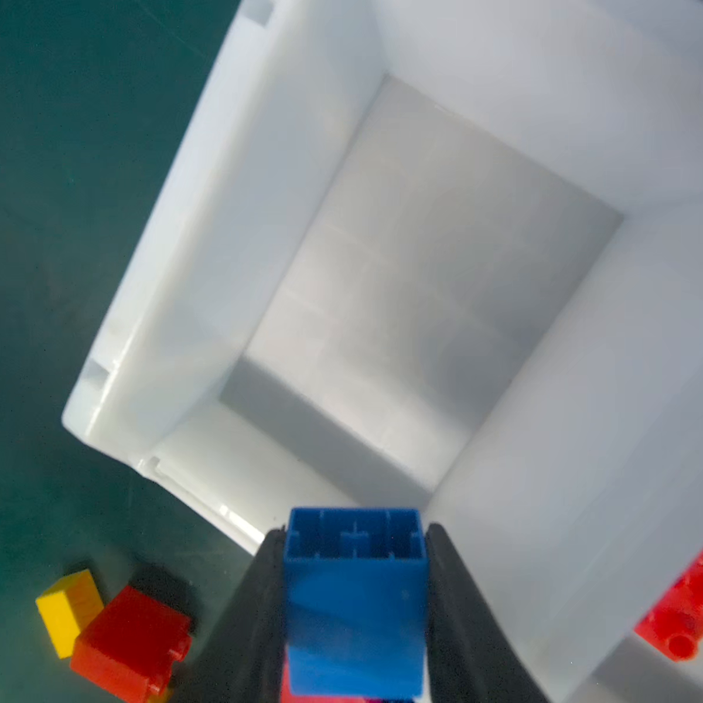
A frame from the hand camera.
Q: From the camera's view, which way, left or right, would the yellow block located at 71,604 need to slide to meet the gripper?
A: right
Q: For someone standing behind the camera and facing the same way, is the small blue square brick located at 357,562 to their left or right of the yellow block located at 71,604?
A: right
